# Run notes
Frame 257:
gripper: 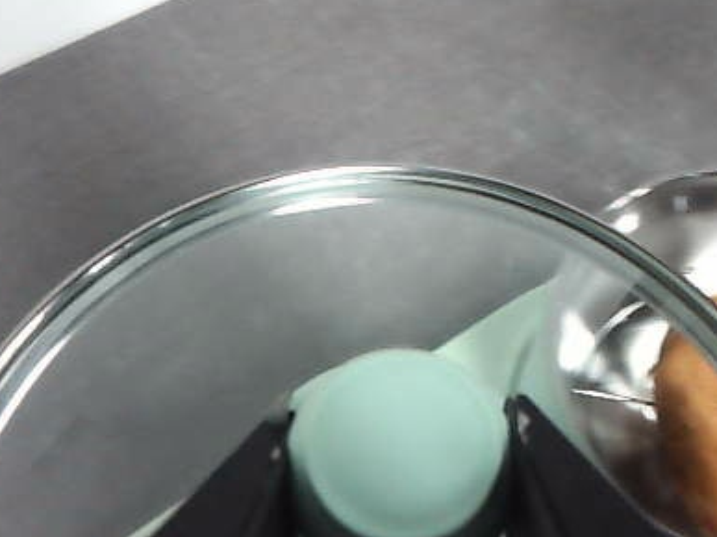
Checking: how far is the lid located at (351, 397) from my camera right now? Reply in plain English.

I'd say 11.0 cm.

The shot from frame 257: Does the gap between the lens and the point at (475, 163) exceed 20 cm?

yep

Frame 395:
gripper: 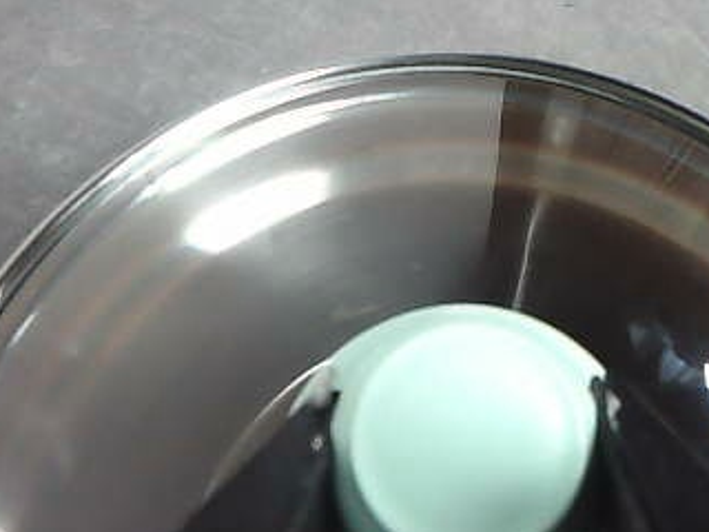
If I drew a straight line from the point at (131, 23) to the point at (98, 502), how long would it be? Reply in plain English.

Around 25.0 cm.

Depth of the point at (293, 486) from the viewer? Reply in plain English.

The camera is 9.9 cm from the point at (293, 486).

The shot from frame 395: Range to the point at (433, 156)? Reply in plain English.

It's about 17.5 cm away.

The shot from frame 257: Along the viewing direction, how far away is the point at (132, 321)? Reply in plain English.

Around 16.8 cm.

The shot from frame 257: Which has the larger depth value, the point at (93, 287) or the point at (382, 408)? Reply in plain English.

The more distant is the point at (93, 287).

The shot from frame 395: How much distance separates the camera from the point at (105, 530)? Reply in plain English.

It's 16.4 cm away.

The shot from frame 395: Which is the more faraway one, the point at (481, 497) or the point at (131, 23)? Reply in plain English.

My answer is the point at (131, 23).

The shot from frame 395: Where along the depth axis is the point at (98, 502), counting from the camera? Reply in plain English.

Looks like 16.4 cm.

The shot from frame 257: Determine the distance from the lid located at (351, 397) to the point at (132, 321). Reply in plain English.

I'd say 7.3 cm.

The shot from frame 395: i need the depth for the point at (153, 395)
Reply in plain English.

I'd say 16.9 cm.

